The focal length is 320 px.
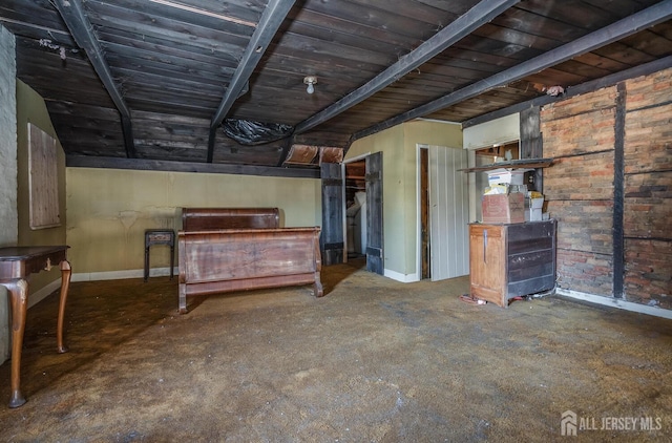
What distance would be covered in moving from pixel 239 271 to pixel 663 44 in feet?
14.0

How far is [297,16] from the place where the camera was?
214cm

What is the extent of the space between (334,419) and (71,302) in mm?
3520

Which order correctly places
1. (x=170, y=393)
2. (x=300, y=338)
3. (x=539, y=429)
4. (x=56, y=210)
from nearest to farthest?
1. (x=539, y=429)
2. (x=170, y=393)
3. (x=300, y=338)
4. (x=56, y=210)

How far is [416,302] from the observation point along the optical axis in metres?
3.45

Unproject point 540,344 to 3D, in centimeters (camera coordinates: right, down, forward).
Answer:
(150, 91, 235)

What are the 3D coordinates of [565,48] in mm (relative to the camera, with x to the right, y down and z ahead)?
(1792, -1349, 2492)

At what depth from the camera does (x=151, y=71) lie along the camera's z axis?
2.95m

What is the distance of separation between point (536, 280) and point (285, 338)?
278cm

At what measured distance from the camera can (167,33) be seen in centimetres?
231

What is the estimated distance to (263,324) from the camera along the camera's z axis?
9.33ft

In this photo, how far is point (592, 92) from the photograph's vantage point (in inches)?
130

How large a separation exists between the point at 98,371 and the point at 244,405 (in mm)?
1100

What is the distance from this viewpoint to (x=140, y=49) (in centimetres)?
254

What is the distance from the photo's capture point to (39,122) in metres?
3.62

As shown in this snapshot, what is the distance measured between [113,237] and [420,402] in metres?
5.01

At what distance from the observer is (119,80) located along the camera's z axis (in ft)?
10.3

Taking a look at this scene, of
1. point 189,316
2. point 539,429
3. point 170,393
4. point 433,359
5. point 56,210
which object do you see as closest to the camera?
point 539,429

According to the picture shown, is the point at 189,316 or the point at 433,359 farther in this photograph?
the point at 189,316

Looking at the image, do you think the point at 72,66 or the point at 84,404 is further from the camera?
the point at 72,66

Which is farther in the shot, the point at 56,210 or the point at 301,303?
the point at 56,210

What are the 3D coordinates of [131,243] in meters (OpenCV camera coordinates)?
(-3.16, 0.33, 4.94)

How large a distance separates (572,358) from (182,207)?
5267 millimetres
